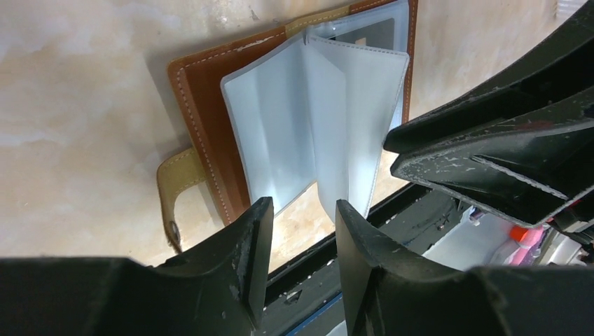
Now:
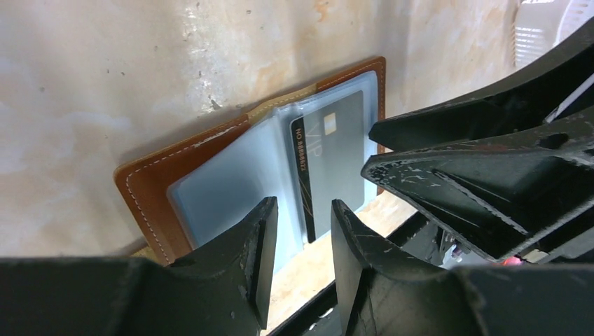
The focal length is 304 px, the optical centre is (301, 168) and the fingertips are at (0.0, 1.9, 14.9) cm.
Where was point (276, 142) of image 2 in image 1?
[309, 58]
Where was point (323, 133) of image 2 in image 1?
[353, 56]
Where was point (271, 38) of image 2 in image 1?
out of view
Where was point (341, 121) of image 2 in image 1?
[371, 46]
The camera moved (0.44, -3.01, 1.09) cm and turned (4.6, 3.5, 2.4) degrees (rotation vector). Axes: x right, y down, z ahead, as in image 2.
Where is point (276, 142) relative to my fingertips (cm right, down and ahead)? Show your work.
In image 1: (309, 58)
Lens distortion: small
Corrected for the turn = (309, 58) rotated by (-4.6, -3.5, -2.4) degrees = (286, 85)
Parallax in y = 85 - 142 = -57 px
Pixels from centre = 85 - 168 = -83 px
Depth = (focal length * move down - pixels from centre * move ahead) / parallax = (304 * (-3.01) - (-83) * 1.09) / (-57) = (-915.04 - (-90.47)) / (-57) = -824.57 / (-57) = 14.5 cm
Right of the camera = (x - centre x) * depth / focal length = (276 - 301) * 14.5 / 304 = -1.2 cm
Down from the camera = (y - centre y) * depth / focal length = (142 - 168) * 14.5 / 304 = -1.2 cm
From the fingertips = (right, down, depth) - fingertips = (-1.2, -1.2, 14.5) - (0.0, 1.9, 14.9) = (-1.2, -3.1, -0.4) cm
Between the fingers? no
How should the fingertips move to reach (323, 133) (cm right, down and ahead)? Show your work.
In image 1: (353, 56)
Lens distortion: small
Corrected for the turn = (353, 56) rotated by (-4.6, -3.5, -2.4) degrees = (329, 82)
Parallax in y = 82 - 133 = -51 px
Pixels from centre = 82 - 168 = -86 px
Depth = (focal length * move down - pixels from centre * move ahead) / parallax = (304 * (-3.01) - (-86) * 1.09) / (-51) = (-915.04 - (-93.74)) / (-51) = -821.3 / (-51) = 16.1 cm
Right of the camera = (x - centre x) * depth / focal length = (323 - 301) * 16.1 / 304 = 1.2 cm
Down from the camera = (y - centre y) * depth / focal length = (133 - 168) * 16.1 / 304 = -1.9 cm
From the fingertips = (right, down, depth) - fingertips = (1.2, -1.9, 16.1) - (0.0, 1.9, 14.9) = (1.2, -3.8, 1.2) cm
Between the fingers? no
